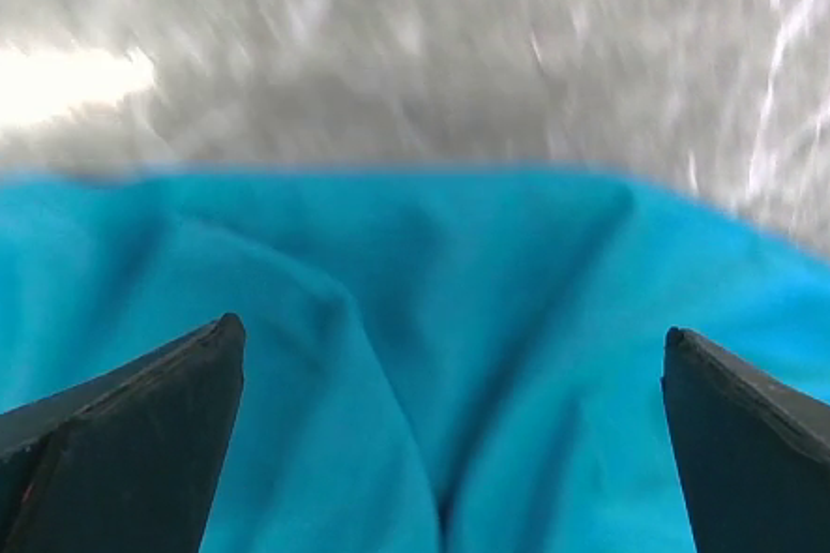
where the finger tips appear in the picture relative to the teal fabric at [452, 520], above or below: above
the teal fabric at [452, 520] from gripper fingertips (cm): 8.9
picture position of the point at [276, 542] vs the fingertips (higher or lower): lower
